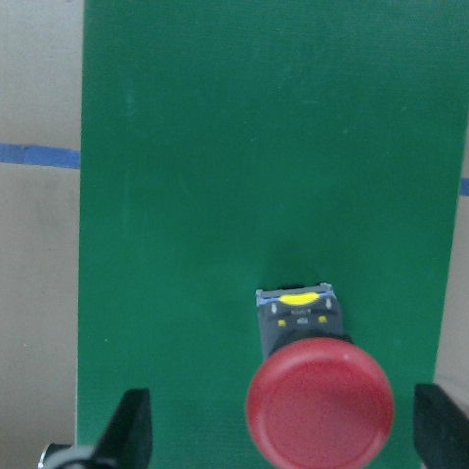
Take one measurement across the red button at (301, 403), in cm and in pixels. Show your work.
Actual size ≈ 5.0 cm
Edge pixels: (246, 403), (393, 403)
Size in pixels = 393 - 246 = 147 px
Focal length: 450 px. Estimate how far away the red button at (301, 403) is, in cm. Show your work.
Depth = focal length * actual size / size in pixels = 450 * 5.0 / 147 = 15.3 cm
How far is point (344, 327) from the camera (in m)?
0.18
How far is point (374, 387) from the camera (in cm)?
15.3
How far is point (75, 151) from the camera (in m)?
0.24
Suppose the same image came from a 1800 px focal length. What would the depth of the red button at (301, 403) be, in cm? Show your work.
Depth = focal length * actual size / size in pixels = 1800 * 5.0 / 147 = 61.2 cm
